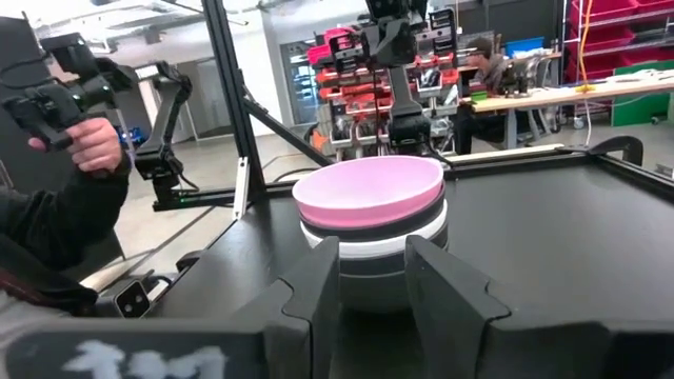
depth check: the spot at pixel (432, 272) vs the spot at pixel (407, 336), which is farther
spot at pixel (407, 336)

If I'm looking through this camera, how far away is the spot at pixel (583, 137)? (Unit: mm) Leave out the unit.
3160

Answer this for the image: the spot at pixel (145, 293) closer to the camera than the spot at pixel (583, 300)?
No.

